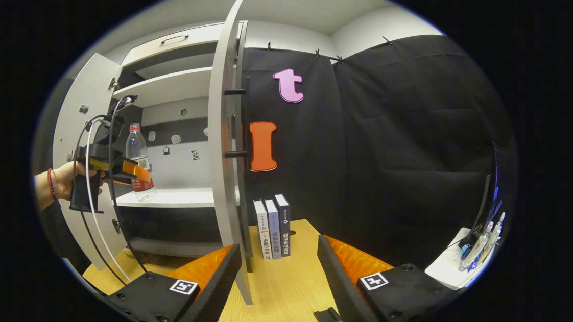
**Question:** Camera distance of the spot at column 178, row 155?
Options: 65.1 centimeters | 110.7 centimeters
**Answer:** 65.1 centimeters

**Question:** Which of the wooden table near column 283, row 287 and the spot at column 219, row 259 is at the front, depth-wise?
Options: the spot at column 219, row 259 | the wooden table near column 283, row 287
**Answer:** the spot at column 219, row 259

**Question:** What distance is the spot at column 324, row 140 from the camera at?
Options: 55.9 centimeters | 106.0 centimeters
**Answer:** 106.0 centimeters

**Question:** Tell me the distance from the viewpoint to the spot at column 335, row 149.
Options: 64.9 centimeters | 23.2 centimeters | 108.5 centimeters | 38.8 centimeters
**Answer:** 108.5 centimeters

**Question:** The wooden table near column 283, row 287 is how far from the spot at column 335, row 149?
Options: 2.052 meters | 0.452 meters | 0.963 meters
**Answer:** 0.963 meters

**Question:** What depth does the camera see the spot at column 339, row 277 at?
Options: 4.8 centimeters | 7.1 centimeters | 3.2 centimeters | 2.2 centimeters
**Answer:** 7.1 centimeters

